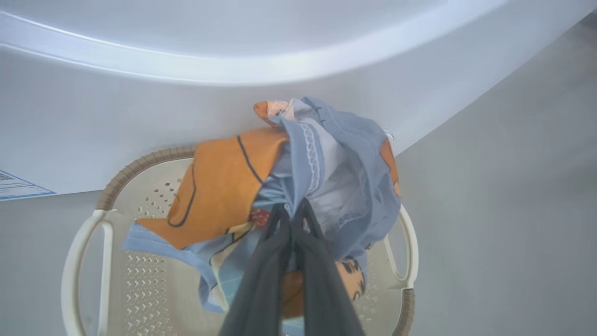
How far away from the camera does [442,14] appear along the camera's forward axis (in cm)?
17.1

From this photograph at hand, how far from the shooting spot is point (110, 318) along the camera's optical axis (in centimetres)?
18.3

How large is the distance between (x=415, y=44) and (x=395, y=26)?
0.022 metres

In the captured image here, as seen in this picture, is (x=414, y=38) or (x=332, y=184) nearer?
(x=332, y=184)

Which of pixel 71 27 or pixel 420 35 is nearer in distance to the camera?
pixel 71 27

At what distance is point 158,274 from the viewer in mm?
245

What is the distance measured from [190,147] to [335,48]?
17.2 cm

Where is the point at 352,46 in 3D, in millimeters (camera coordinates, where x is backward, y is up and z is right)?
(-188, 95, 44)

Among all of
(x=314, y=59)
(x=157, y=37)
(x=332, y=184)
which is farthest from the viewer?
(x=314, y=59)

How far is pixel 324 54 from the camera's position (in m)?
0.189

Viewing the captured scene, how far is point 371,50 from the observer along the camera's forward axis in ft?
0.620

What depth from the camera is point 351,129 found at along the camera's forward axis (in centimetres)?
13.0

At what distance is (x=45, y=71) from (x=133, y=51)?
0.166 feet

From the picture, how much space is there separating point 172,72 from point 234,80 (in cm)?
4.5

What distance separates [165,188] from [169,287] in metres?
0.109

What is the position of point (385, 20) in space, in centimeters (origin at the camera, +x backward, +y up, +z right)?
(-17.6, 10.9, 6.7)

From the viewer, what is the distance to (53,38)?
12.3 cm

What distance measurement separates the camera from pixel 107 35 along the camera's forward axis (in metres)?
0.136

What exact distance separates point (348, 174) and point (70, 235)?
373 mm

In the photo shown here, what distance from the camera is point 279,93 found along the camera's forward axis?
20.2cm

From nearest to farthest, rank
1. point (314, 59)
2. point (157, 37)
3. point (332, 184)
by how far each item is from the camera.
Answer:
point (332, 184), point (157, 37), point (314, 59)

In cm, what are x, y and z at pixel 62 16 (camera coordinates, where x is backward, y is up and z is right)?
(-11.8, 8.1, -13.2)

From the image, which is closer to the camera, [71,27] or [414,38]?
[71,27]
